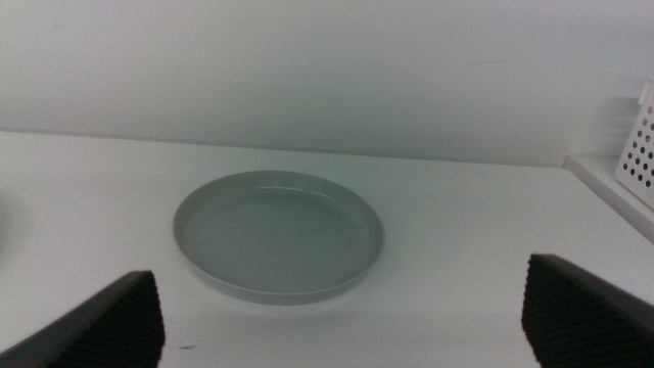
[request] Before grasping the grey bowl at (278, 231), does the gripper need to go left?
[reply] yes
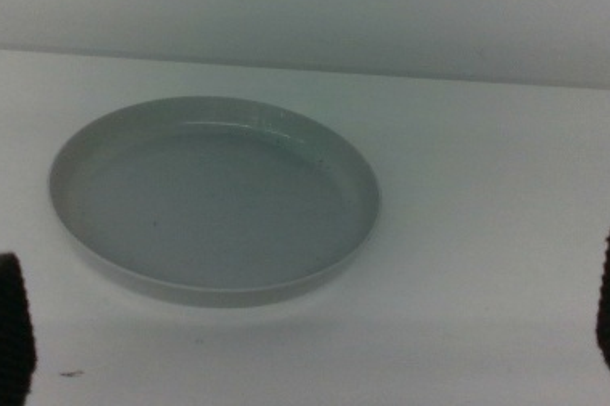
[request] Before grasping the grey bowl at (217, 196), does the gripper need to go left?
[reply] yes
